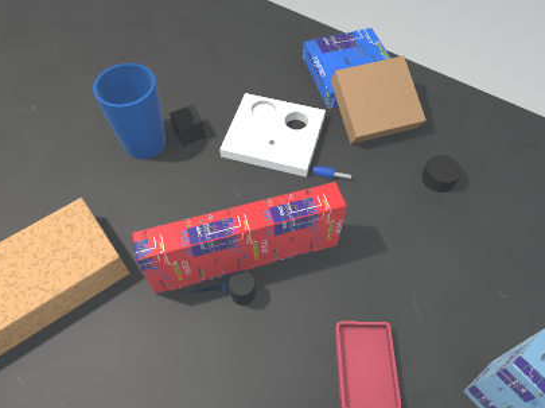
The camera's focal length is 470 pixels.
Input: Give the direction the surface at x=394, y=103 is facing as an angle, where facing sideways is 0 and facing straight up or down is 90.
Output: 67 degrees.
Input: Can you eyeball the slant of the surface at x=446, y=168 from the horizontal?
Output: 0 degrees.
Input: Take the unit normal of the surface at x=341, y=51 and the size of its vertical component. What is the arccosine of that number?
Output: 0 degrees.
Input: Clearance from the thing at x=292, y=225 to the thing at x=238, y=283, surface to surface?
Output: 0.4 inches.
